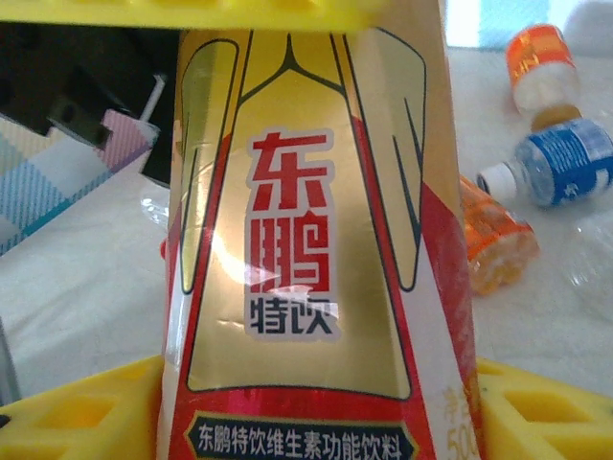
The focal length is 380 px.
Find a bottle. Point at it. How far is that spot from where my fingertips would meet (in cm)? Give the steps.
Where the fingertips would meet: at (308, 373), depth ≈ 9.3 cm
Bottle: at (560, 165), depth ≈ 28.7 cm
Forward = object depth - fingertip depth = 28.7 - 9.3 = 19.4 cm
Right of the fingertips ≈ 19.8 cm
Down from the fingertips ≈ -8.6 cm
Straight-line distance = sqrt(forward^2 + right^2 + down^2) = sqrt(19.4^2 + 19.8^2 + (-8.6)^2) = 29.0 cm
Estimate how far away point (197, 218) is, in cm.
6.8
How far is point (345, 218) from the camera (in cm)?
6.3
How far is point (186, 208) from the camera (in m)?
0.070
